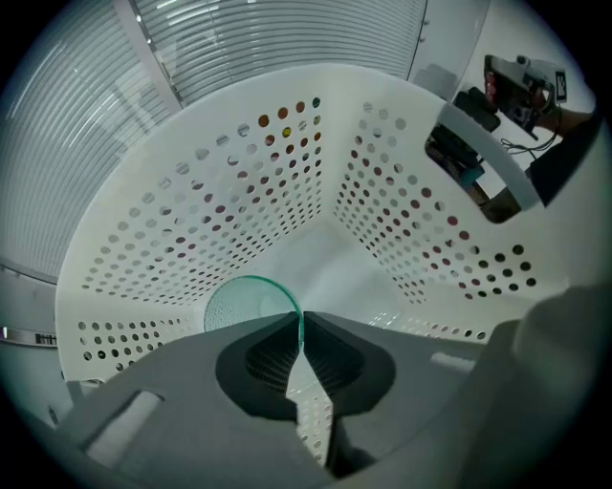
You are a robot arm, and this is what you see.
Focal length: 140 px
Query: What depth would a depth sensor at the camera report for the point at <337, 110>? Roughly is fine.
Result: 0.10 meters
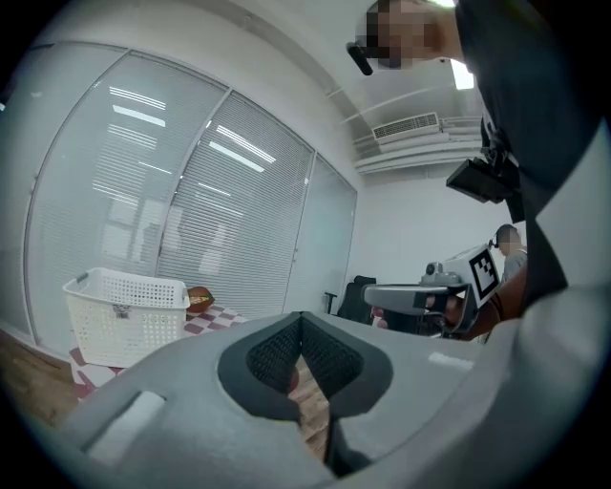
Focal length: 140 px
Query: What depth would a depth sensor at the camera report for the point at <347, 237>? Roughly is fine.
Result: 2.10 meters
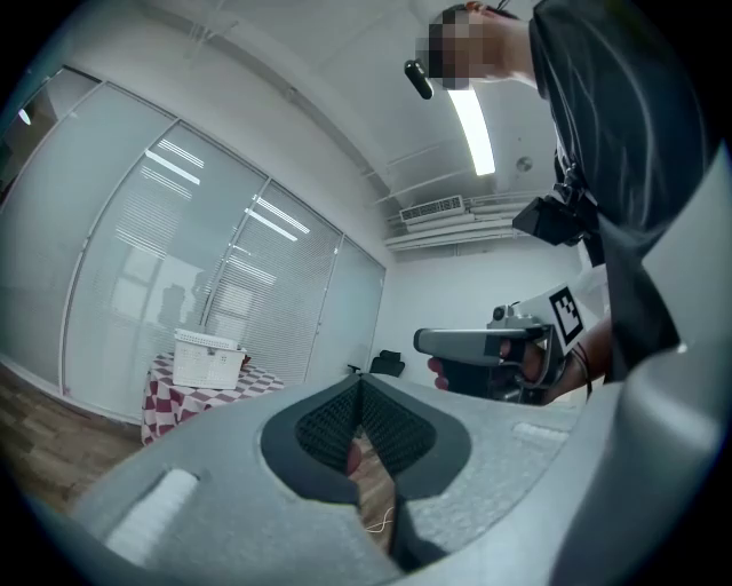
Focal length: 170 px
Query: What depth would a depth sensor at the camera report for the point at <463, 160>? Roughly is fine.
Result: 1.81 meters
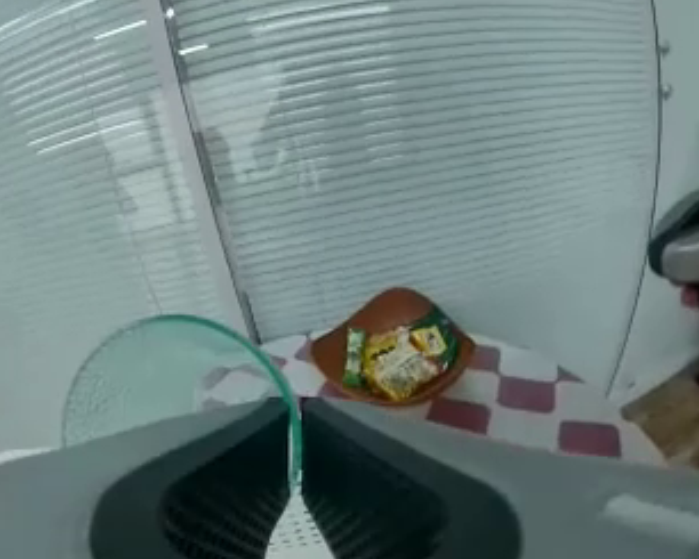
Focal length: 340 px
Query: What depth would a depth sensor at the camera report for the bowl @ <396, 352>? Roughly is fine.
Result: 0.55 meters
